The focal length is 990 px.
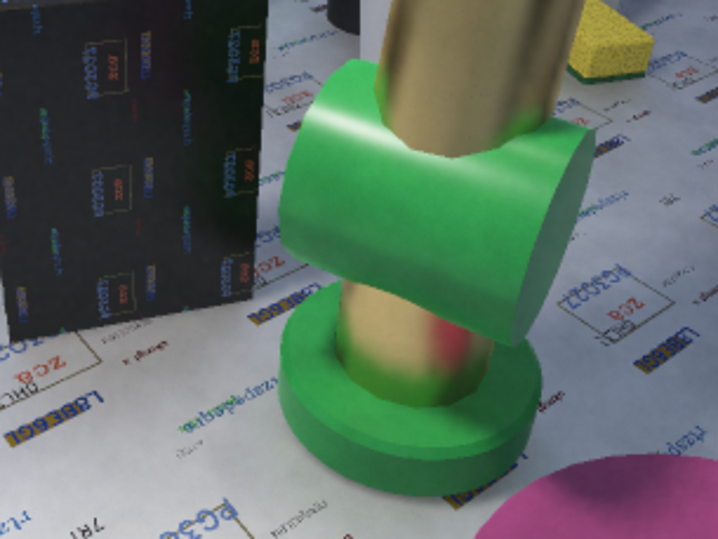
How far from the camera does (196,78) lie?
49.7 cm

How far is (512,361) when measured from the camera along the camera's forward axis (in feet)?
1.785

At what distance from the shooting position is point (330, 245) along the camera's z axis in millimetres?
456

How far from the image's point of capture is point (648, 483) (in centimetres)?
51.8

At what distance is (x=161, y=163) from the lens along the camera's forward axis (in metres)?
0.521

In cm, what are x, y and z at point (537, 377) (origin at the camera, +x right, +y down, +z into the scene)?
(9.1, 5.5, 53.8)

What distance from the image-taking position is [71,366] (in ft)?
1.806

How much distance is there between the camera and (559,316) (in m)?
0.631

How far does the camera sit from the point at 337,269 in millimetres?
472

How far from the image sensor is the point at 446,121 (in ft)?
1.377
